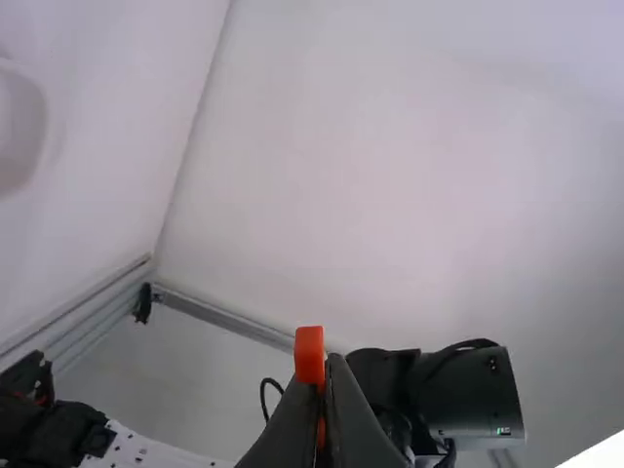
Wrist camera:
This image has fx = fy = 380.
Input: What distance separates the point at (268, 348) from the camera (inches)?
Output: around 39.7in
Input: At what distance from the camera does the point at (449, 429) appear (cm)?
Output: around 24.0cm
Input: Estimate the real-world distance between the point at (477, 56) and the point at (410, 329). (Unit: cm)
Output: around 66.7cm
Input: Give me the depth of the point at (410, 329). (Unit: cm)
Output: around 99.5cm
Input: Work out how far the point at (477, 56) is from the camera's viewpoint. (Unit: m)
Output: around 0.825m
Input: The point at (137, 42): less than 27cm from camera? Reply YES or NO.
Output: NO
